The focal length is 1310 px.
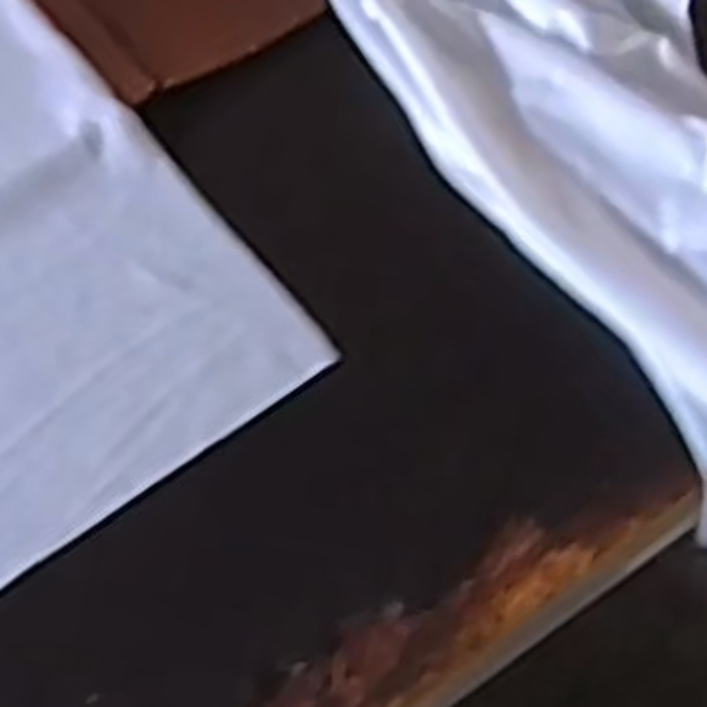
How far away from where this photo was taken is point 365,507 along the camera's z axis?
567 mm

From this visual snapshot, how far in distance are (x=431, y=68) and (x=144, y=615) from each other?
1.007ft

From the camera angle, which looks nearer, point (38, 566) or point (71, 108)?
point (38, 566)

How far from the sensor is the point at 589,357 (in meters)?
0.59

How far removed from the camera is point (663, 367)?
58.1cm

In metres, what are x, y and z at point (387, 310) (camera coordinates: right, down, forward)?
(0.016, -0.020, 0.608)

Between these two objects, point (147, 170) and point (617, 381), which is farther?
point (147, 170)

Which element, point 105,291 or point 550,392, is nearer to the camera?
point 550,392

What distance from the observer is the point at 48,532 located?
1.914 feet

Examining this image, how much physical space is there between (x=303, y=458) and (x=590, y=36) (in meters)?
0.26

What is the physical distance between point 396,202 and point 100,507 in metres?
0.20

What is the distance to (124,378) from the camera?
616 millimetres

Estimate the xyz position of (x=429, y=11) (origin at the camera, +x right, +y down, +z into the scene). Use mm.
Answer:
(40, -180, 684)

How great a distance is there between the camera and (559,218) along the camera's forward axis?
2.024 feet

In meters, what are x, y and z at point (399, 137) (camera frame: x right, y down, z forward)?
(0.023, -0.108, 0.655)

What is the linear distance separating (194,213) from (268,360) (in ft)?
0.31

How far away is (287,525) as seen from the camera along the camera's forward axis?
22.30 inches

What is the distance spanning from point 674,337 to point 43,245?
0.31 metres

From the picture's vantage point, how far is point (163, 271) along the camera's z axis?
0.64 meters

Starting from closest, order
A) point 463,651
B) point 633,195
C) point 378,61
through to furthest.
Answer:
point 463,651 < point 633,195 < point 378,61

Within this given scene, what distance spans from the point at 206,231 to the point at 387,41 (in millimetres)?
140

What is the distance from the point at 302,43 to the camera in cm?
70.0

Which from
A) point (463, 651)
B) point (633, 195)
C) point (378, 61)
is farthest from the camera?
point (378, 61)
